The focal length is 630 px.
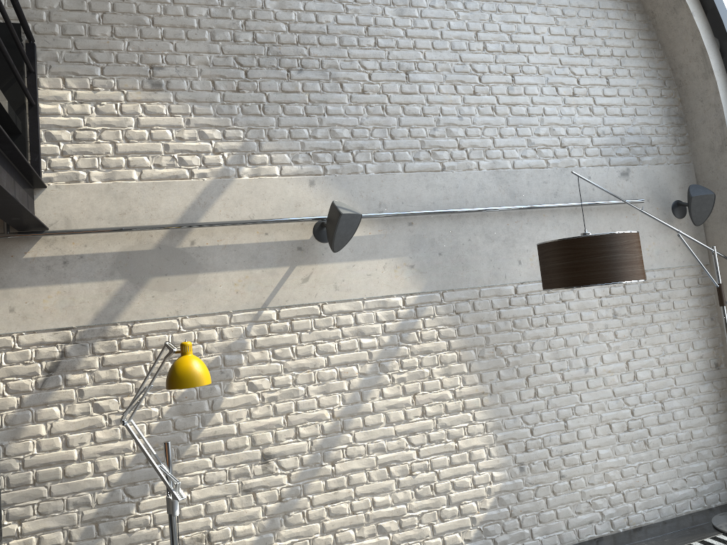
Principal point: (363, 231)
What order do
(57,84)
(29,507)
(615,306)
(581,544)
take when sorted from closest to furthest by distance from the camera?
(29,507) < (57,84) < (581,544) < (615,306)

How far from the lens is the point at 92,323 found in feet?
11.1

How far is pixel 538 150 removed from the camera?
4447 mm

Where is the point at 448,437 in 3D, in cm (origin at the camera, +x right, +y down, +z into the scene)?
(53, 129, 393)

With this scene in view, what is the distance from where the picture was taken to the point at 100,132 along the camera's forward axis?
139 inches

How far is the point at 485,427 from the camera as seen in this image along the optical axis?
403cm

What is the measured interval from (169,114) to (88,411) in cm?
170

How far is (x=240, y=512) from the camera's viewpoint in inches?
137

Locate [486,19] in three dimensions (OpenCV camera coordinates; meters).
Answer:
(0.87, -1.51, 4.46)

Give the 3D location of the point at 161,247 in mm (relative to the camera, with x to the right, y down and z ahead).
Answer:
(-1140, 88, 3545)

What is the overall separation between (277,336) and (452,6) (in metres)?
2.55

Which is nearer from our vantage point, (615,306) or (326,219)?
(326,219)

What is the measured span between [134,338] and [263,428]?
34.9 inches

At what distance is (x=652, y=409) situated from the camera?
4441 millimetres

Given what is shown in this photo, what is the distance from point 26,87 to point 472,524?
11.7ft

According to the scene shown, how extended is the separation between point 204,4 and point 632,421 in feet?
13.0

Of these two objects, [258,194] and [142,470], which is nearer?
[142,470]

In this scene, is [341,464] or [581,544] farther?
[581,544]

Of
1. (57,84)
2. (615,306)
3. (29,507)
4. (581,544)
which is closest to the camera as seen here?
(29,507)

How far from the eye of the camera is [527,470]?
4072 mm

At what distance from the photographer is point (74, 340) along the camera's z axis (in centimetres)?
335

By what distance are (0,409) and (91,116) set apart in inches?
63.7

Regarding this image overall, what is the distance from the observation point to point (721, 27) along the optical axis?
4598mm
